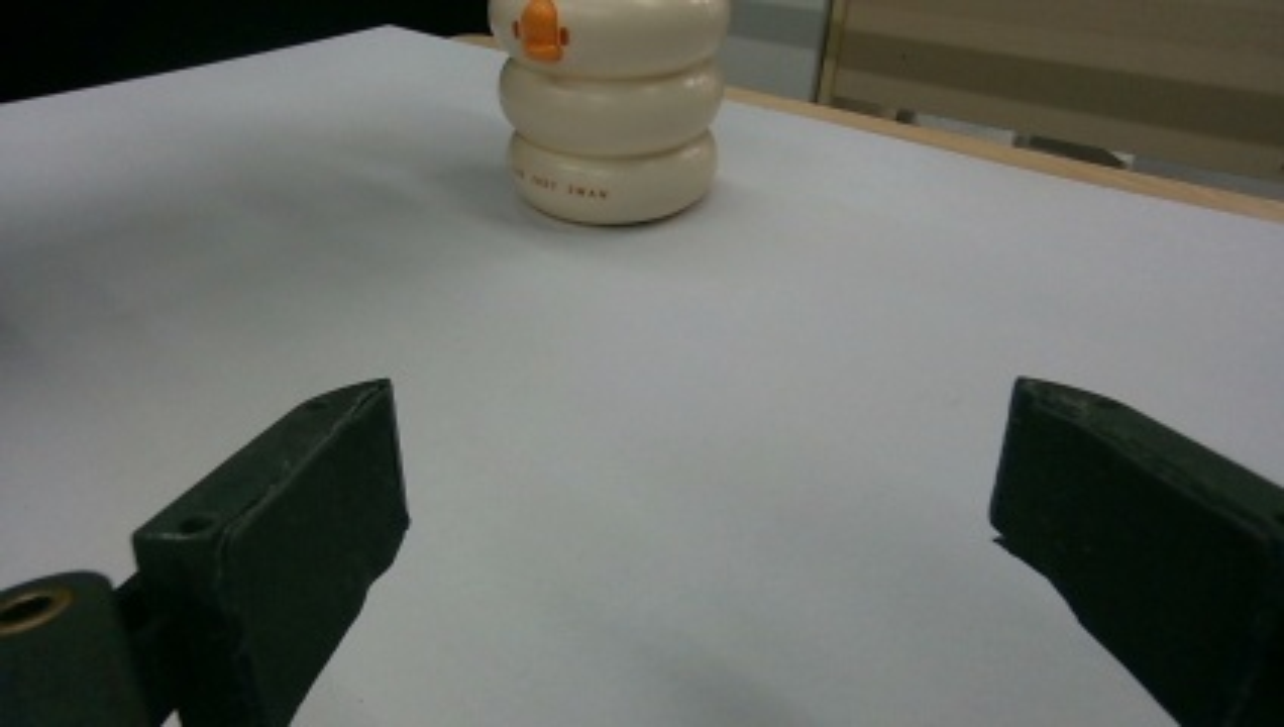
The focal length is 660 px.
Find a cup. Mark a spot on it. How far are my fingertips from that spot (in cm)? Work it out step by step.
Where the fingertips would meet: pixel (692, 401), depth ≈ 11.2 cm
Cup: pixel (610, 104), depth ≈ 26.9 cm
Ahead = object depth - fingertip depth = 26.9 - 11.2 = 15.7 cm
Right of the fingertips ≈ -2.1 cm
Down from the fingertips ≈ -11.2 cm
Distance = √(ahead² + right² + down²) = √(15.7² + (-2.1)² + (-11.2)²) = 19.4 cm
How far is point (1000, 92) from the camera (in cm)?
126.2
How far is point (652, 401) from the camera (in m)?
0.214
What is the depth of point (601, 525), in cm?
17.5
